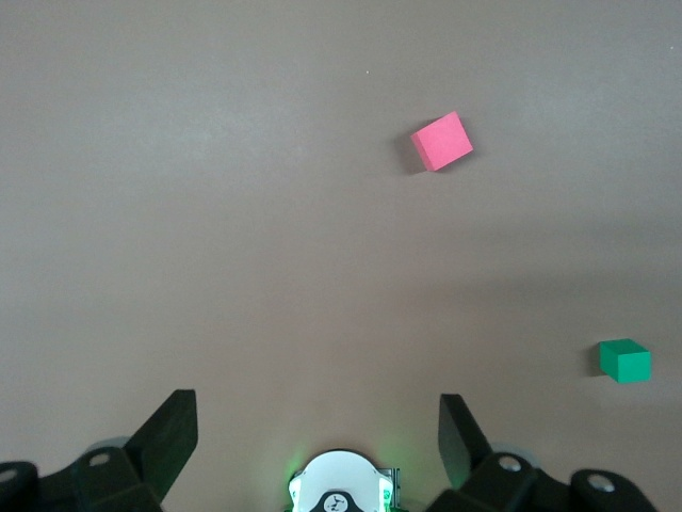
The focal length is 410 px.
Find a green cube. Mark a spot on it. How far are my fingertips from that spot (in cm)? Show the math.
Where the fingertips would meet: pixel (318, 416), depth ≈ 16.4 cm
Green cube: pixel (624, 362), depth ≈ 64.0 cm
Ahead = object depth - fingertip depth = 64.0 - 16.4 = 47.6 cm
Right of the fingertips ≈ 44.9 cm
Down from the fingertips ≈ 9.6 cm
Total distance = sqrt(ahead^2 + right^2 + down^2) = sqrt(47.6^2 + 44.9^2 + 9.6^2) = 66.1 cm
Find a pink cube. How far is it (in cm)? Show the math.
Pixel: (443, 141)
Edges: (433, 123), (452, 162)
Apparent size = sqrt((452 - 433)^2 + (162 - 123)^2) = 43 px
Physical size ≈ 6.0 cm
Distance from the camera = focal length * physical size / apparent size = 410 * 6.0 / 43 = 57.2 cm
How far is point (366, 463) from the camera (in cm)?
73.2
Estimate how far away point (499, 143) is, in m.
0.621
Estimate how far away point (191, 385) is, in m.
0.722
